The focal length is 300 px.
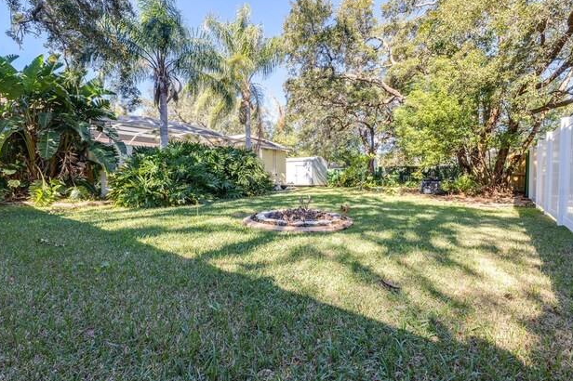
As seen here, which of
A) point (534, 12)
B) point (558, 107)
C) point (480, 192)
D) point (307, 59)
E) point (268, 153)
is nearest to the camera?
point (534, 12)

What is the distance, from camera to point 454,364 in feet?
5.37

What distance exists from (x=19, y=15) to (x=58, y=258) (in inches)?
245

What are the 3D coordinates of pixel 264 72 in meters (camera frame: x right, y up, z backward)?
(-1.09, 5.92, -14.87)

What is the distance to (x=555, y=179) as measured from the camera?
5.86m

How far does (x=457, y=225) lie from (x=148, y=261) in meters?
5.25

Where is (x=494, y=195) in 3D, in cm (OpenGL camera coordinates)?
(775, -19, -1098)

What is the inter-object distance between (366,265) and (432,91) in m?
9.79

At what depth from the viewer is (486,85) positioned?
8.88 m

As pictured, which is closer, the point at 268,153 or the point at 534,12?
the point at 534,12

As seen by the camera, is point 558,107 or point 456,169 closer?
point 558,107

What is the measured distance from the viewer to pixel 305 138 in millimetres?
20162

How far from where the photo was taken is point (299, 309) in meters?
2.22

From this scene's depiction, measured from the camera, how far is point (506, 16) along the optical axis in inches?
292

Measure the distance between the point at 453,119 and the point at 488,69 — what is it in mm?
1904

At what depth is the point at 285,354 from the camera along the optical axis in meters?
1.71

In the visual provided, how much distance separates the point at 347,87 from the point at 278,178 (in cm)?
689

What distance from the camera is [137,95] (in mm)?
10585

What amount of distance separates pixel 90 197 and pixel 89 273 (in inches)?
293

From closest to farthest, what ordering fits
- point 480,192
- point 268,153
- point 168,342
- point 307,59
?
point 168,342 → point 480,192 → point 307,59 → point 268,153

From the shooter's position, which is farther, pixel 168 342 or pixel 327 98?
pixel 327 98

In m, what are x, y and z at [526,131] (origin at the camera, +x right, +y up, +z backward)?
(8.96, 2.21, -11.01)

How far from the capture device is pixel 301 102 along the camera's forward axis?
16.6 meters
